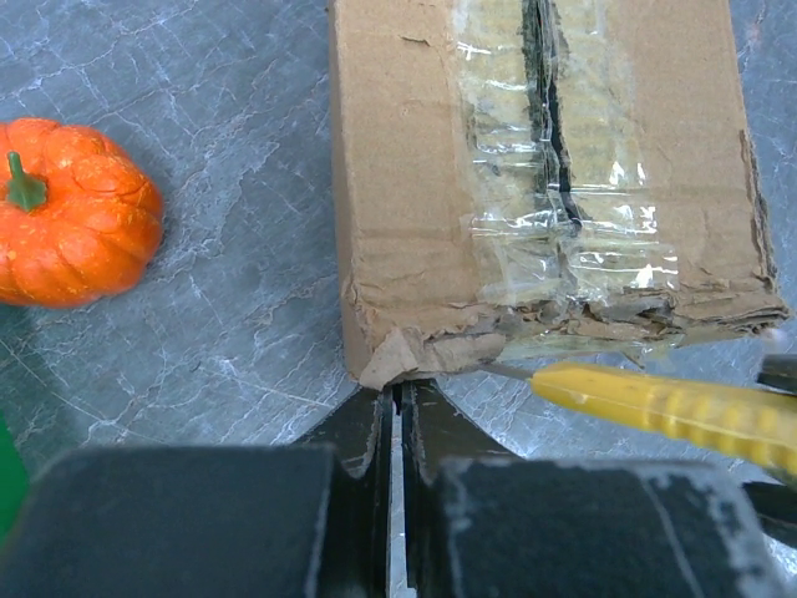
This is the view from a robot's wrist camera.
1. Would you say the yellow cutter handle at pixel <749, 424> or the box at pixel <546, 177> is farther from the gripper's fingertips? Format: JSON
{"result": "yellow cutter handle"}
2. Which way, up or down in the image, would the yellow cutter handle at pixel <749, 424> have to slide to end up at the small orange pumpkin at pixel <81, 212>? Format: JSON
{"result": "up"}
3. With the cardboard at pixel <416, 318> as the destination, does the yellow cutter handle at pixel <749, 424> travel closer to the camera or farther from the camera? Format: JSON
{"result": "farther"}
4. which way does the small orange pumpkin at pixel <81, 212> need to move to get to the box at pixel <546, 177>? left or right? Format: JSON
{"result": "right"}
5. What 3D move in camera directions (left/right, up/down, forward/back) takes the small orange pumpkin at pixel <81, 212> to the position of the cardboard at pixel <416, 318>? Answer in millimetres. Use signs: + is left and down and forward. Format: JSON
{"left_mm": -128, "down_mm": 38, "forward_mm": -68}
